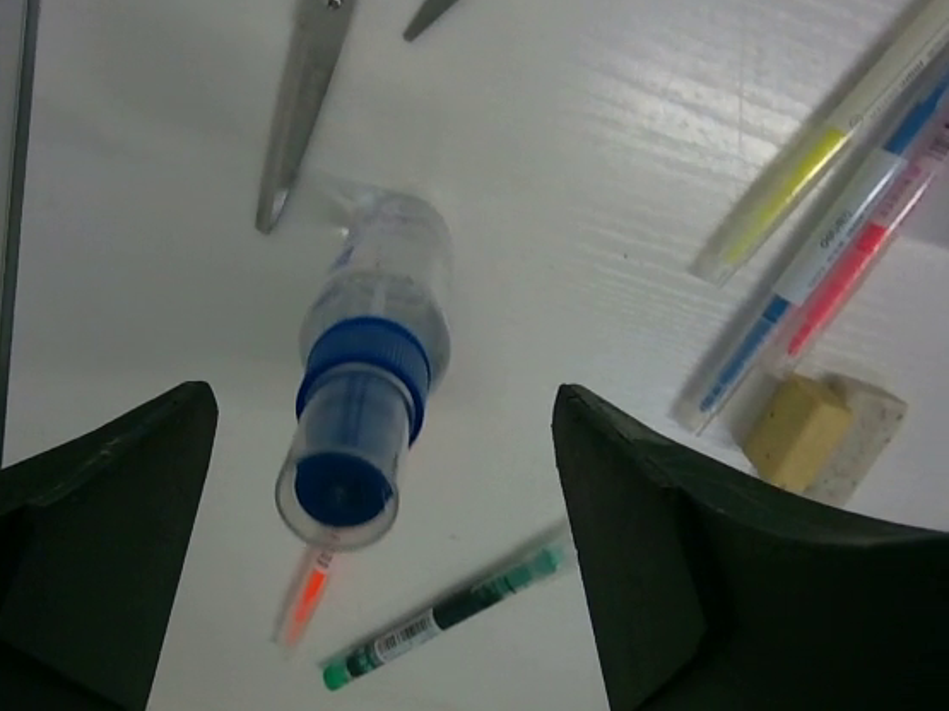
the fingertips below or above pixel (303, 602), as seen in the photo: above
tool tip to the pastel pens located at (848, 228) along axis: 2.5 inches
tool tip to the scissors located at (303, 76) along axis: 3.8 inches
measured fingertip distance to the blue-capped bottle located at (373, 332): 1.4 inches
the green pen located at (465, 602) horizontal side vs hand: right
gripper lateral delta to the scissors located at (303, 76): 0.9 inches left
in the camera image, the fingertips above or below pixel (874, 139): below
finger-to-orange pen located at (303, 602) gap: 6.2 inches
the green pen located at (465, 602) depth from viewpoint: 10.1 inches
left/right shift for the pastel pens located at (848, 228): 5.4 inches right
